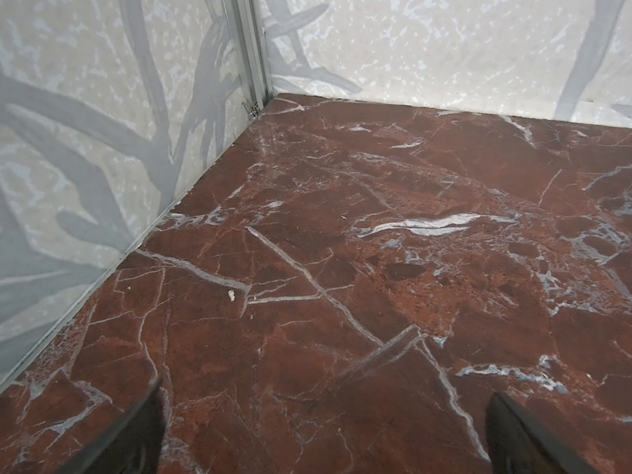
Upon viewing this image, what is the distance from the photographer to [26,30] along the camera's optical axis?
8.95 inches

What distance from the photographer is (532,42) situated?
13.35 inches

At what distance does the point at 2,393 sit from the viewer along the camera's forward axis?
0.200 meters

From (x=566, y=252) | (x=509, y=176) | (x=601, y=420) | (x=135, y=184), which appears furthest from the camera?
(x=135, y=184)

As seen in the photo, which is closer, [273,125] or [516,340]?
[516,340]

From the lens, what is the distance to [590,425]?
0.162 meters

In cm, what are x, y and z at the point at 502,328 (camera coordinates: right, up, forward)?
(11.4, -5.2, 19.9)

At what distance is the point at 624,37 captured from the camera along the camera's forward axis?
1.018ft

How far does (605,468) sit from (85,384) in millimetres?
273

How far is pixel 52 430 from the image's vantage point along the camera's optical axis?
183mm

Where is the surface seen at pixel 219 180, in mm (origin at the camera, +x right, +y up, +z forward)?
(-93, 52, 322)

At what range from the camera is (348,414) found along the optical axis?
0.577 ft

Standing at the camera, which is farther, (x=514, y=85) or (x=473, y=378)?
(x=514, y=85)

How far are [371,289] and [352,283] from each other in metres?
0.014

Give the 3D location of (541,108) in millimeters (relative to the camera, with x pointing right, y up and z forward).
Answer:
(265, 142, 373)

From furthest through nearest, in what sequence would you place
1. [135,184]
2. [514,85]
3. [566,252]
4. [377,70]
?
[377,70] → [514,85] → [135,184] → [566,252]

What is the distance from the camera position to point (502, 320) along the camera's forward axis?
20.2cm

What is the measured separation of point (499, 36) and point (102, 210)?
0.436 metres

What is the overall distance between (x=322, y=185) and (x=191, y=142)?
0.184 meters

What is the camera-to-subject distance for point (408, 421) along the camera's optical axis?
6.73 inches

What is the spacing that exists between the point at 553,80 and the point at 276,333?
393 mm

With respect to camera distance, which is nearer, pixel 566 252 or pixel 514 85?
pixel 566 252

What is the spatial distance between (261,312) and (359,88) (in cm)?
33.3
